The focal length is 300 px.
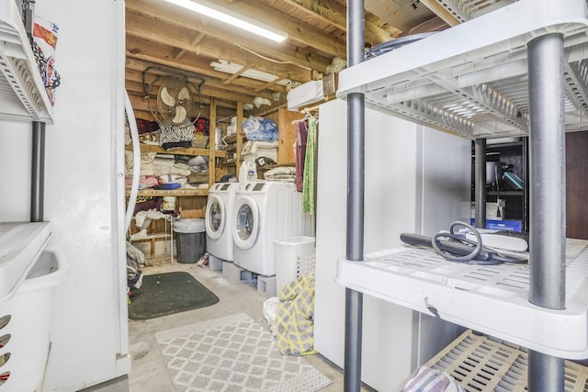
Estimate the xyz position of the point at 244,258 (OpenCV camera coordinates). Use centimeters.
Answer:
(-55, 69, 333)

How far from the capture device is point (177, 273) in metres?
3.87

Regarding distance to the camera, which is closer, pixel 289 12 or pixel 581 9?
pixel 581 9

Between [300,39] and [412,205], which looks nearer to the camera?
[412,205]

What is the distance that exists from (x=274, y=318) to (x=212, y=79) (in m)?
3.47

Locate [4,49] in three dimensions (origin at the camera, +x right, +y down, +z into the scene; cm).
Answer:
(-56, -28, 58)

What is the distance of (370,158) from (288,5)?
1936 mm

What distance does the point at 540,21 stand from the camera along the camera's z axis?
39 cm

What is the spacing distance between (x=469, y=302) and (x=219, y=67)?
403 centimetres

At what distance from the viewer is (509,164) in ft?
7.89

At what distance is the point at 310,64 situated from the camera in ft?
12.1

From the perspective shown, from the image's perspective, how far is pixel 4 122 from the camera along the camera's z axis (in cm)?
112

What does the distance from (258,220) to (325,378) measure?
1.75 meters

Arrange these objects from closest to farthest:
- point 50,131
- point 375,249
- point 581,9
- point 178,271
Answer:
point 581,9 → point 50,131 → point 375,249 → point 178,271

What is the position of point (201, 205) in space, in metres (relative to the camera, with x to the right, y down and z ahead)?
(-1.65, 0.16, 5.35)

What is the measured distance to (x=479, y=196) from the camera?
133cm

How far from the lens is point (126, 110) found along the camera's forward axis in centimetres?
138

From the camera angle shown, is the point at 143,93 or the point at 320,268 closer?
the point at 320,268

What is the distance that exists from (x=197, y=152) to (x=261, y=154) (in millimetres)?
1126

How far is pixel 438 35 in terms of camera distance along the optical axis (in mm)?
499

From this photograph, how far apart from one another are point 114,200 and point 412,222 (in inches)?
53.2

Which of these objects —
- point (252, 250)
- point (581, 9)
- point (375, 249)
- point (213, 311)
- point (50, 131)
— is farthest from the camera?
point (252, 250)

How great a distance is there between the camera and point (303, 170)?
3.12m
